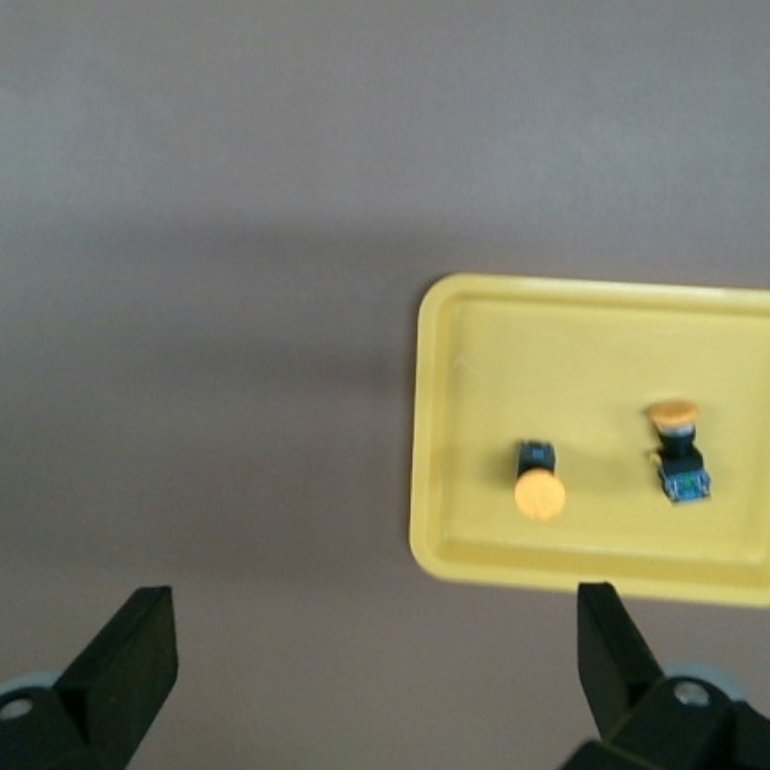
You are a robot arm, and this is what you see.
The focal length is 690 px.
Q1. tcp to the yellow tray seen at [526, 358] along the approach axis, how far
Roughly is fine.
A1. That'd be 41 cm.

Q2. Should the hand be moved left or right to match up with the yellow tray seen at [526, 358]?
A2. Right.

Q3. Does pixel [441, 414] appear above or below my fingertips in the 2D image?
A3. Pixel [441, 414] appears above the fingertips in the 2D image.

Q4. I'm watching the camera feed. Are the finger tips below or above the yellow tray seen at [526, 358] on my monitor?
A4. The finger tips appear below the yellow tray seen at [526, 358] in the picture.

